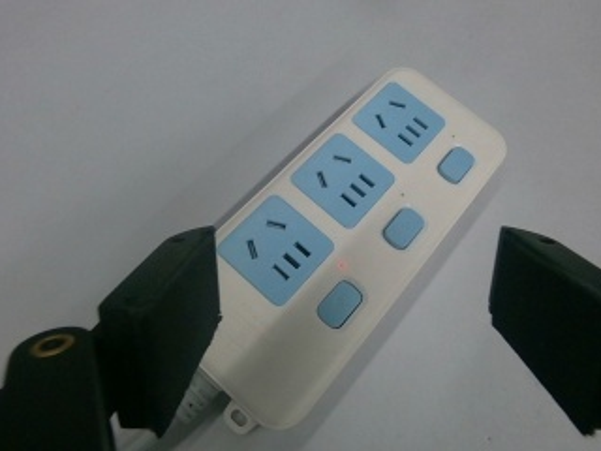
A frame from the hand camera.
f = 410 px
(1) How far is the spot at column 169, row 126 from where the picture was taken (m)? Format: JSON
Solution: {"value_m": 0.209}
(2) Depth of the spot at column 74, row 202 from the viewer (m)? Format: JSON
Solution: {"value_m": 0.192}
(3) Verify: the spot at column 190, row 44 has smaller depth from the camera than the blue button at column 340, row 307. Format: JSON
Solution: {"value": false}
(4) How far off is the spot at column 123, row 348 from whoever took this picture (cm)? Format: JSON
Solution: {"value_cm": 6.9}
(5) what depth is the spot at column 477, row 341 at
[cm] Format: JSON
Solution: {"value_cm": 18.5}
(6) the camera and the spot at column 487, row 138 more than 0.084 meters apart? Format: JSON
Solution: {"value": true}
